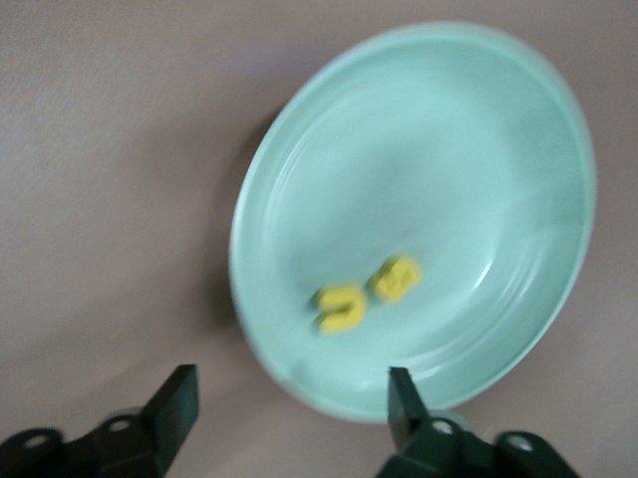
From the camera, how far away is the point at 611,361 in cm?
29.4

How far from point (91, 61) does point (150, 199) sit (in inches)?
2.35

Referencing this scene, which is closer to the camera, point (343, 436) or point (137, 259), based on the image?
point (137, 259)

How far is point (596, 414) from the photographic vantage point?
0.305m

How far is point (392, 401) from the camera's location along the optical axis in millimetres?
141

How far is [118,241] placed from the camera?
6.91 inches

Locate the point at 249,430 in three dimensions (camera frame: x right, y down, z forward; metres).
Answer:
(-0.041, 0.110, 0.221)

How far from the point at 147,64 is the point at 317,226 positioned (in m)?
0.103

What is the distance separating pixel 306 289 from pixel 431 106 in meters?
0.112

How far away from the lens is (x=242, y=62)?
17.0 cm

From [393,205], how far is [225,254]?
0.090 meters

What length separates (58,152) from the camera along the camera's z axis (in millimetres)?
160

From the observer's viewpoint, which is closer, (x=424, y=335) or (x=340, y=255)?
(x=340, y=255)

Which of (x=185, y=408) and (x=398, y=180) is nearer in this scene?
(x=185, y=408)

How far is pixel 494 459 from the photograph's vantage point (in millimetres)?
101

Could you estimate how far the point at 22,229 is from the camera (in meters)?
0.164

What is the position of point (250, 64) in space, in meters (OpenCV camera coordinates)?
(-0.032, -0.079, 0.172)
